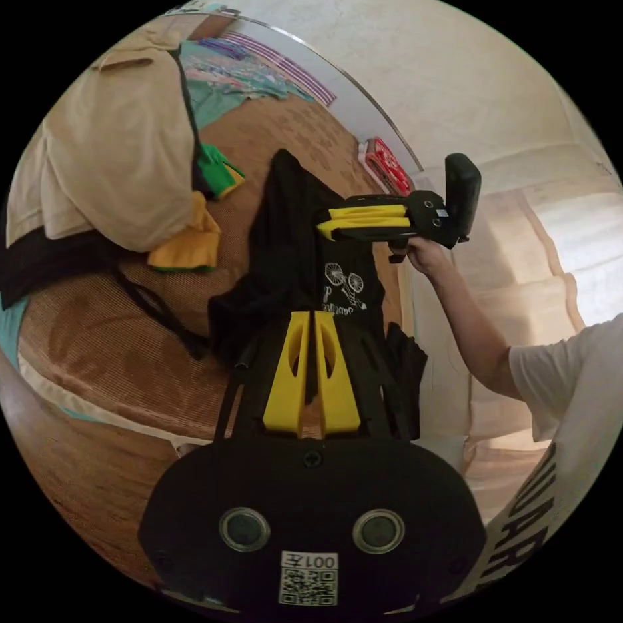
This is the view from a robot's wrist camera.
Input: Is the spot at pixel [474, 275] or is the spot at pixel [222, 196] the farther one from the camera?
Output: The spot at pixel [474, 275].
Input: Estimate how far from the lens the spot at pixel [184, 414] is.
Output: Depth: 230 mm.
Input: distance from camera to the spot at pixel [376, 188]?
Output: The depth is 1233 mm.
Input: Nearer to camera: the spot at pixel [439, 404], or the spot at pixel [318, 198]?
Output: The spot at pixel [318, 198] is nearer.
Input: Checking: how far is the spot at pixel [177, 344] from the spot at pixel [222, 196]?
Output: Approximately 350 mm.
